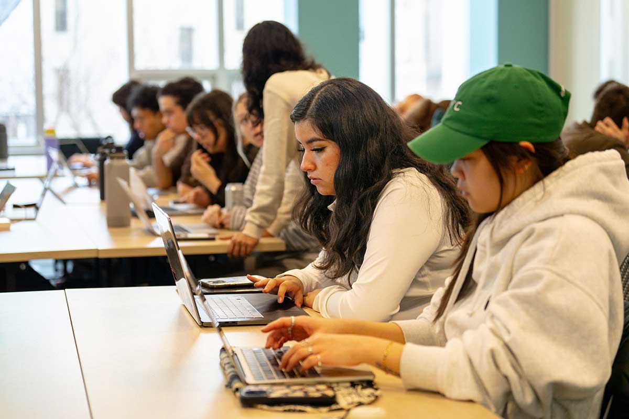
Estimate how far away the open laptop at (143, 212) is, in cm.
295.5
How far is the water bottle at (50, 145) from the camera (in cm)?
527.0
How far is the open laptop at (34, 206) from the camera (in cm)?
327.5
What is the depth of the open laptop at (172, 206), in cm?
308.2
